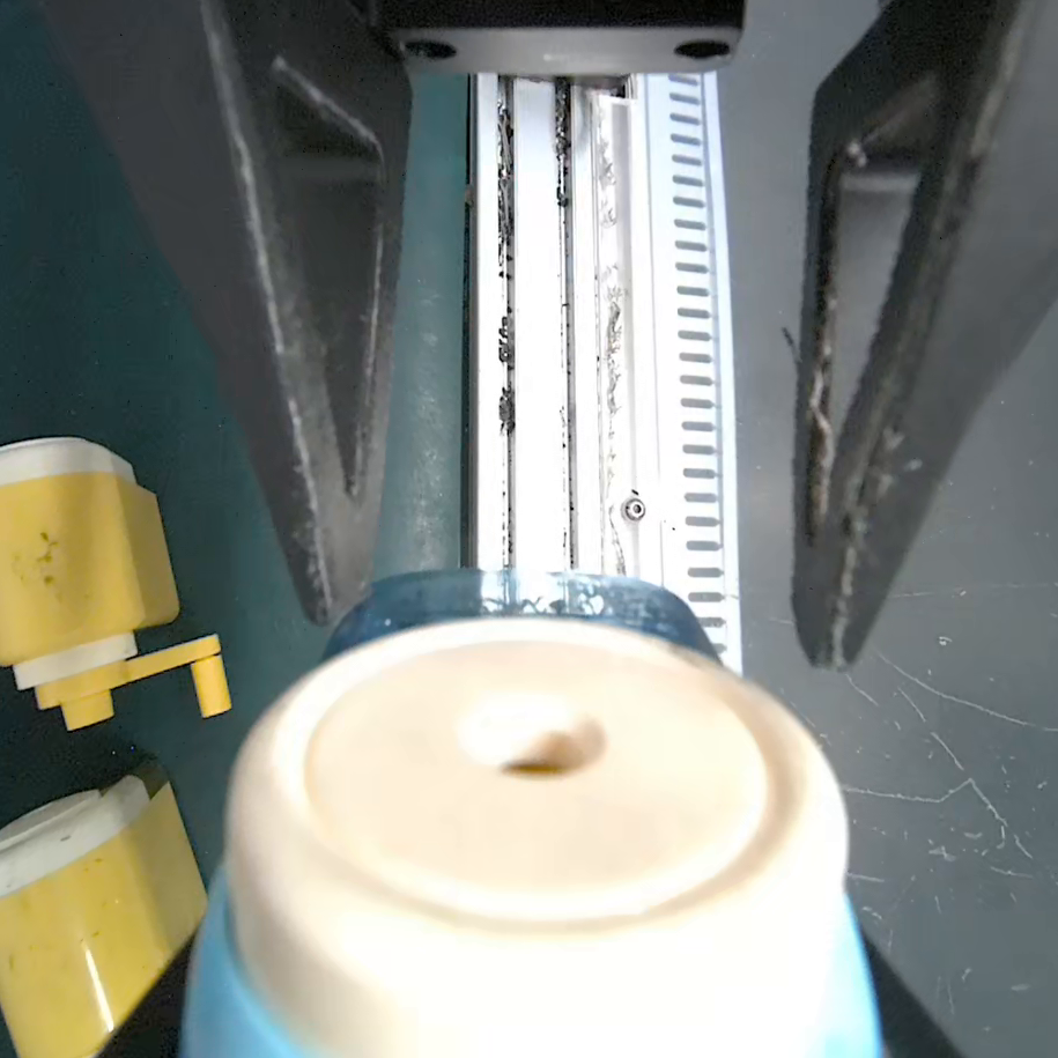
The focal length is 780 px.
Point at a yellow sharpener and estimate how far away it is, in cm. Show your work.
Pixel: (63, 534)
Endpoints: (57, 437), (112, 690)
Size in the image = √((112 - 57)² + (690 - 437)²) = 259 px
Physical size ≈ 7.8 cm
Distance from the camera = focal length · physical size / size in the image = 780 · 7.8 / 259 = 23.5 cm
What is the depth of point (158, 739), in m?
0.31
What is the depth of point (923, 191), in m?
0.07
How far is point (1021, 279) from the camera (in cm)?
6.8
